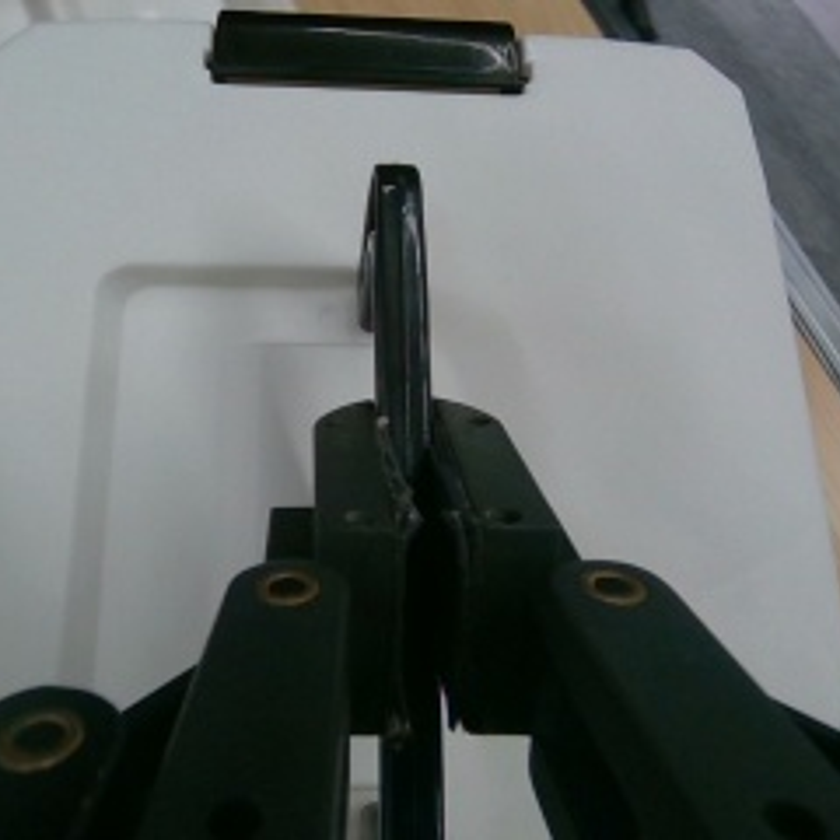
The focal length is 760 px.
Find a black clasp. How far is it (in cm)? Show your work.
Position in the image: (365, 47)
Edge pixels: (212, 46), (523, 58)
Apparent size = sqrt((523 - 212)**2 + (58 - 46)**2) = 311 px
Actual size ~ 6.8 cm
Depth = focal length * actual size / apparent size = 760 * 6.8 / 311 = 16.6 cm
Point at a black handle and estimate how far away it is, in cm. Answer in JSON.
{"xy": [397, 278], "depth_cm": 10.3}
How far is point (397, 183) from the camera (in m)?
0.11
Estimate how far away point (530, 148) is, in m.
0.17
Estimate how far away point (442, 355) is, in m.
0.16
